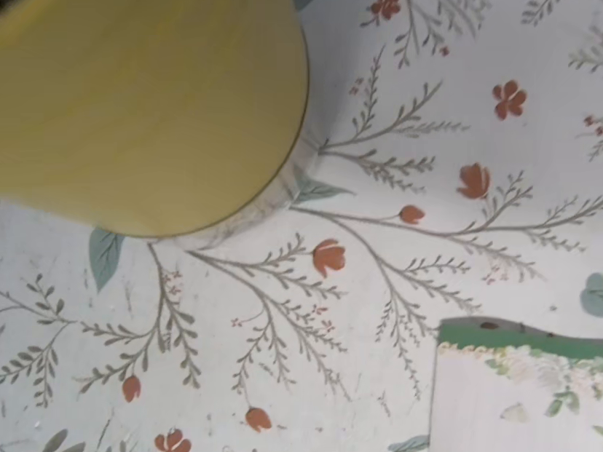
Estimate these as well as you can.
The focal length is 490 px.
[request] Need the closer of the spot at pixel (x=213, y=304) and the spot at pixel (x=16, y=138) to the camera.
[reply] the spot at pixel (x=16, y=138)
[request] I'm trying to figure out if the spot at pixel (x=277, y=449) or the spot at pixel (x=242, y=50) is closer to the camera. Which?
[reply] the spot at pixel (x=242, y=50)
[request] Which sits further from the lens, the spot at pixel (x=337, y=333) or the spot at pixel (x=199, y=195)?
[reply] the spot at pixel (x=337, y=333)
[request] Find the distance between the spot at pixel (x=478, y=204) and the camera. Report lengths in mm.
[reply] 215 millimetres
